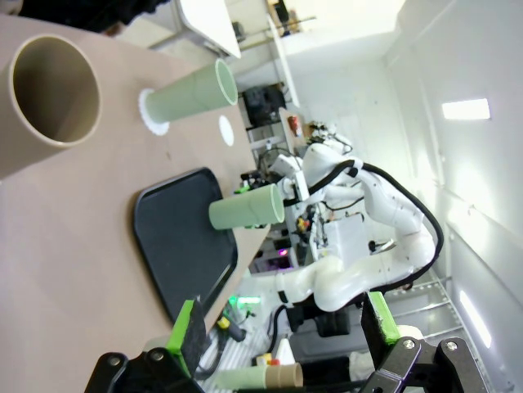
If the photo is rotated 180 degrees, on which side of the tan cup near (50, 90) does the mint cup near (258, 206) appear, left or right?
Left
If the two were slid sideways, each keeping its distance from the camera, until they overlapped in the picture, which of the mint cup near (258, 206) or the tan cup near (50, 90) would be partly hidden?
The mint cup
Should a gripper that must stay clear of the tan cup near (50, 90) avoid moving right from the mint cup near (258, 206), as seen by the camera?
No
If someone denied that the tan cup near (50, 90) is nearer the camera than the mint cup near (258, 206), would they be right or wrong?
Wrong
